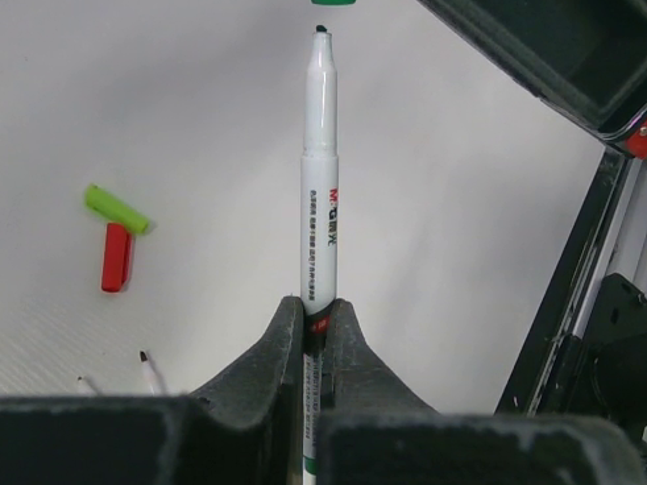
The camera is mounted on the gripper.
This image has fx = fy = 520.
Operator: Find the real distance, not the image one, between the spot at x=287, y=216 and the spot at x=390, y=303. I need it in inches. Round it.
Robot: 4 inches
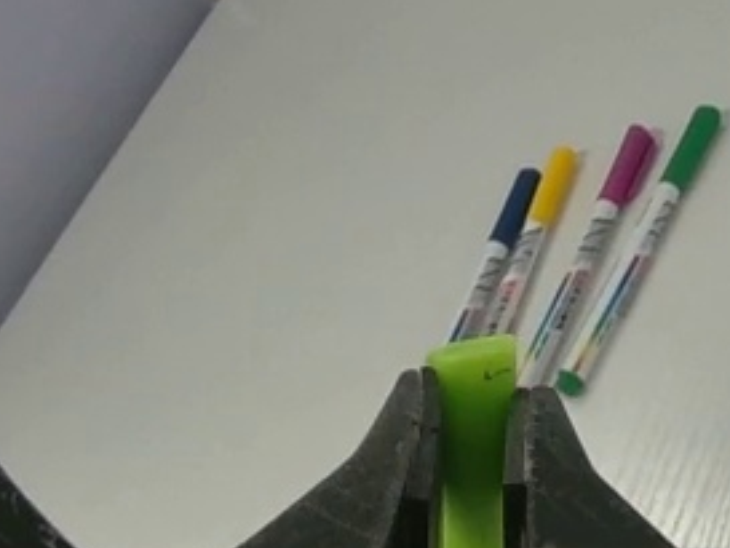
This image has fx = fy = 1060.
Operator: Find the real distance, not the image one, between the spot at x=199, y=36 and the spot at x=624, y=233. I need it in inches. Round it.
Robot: 20 inches
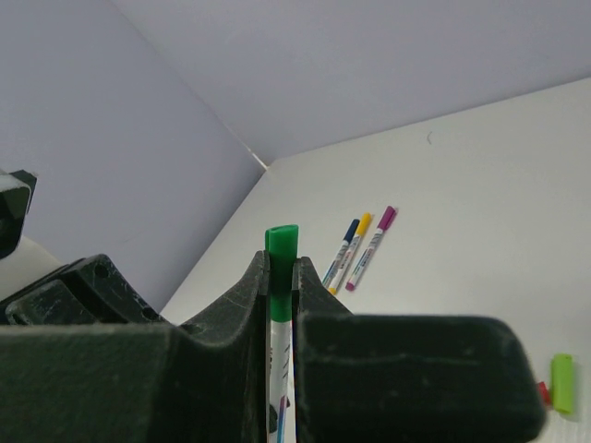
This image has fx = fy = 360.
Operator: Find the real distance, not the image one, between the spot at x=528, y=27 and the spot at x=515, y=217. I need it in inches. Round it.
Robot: 10 inches
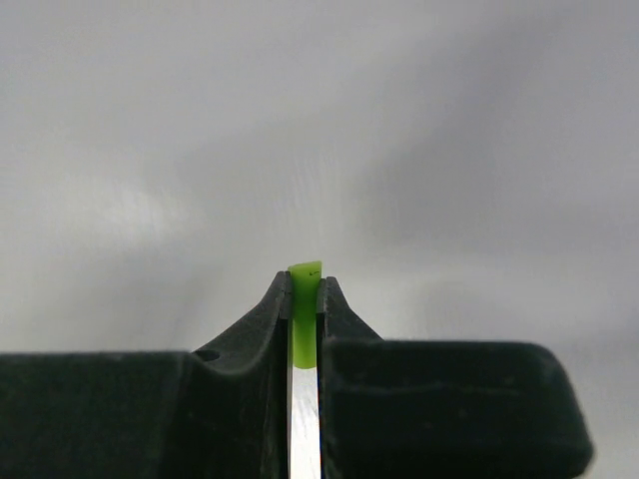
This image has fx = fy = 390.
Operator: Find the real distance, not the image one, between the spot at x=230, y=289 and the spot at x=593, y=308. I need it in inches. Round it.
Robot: 8 inches
